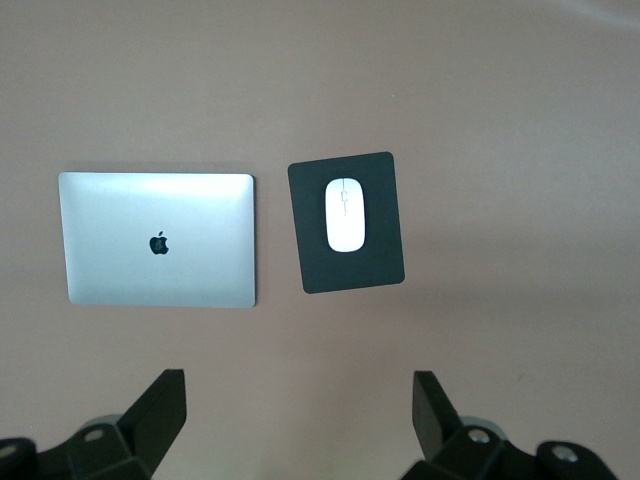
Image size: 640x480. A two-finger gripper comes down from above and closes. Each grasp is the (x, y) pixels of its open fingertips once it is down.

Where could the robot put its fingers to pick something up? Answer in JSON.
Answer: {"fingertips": [[319, 217], [369, 213]]}

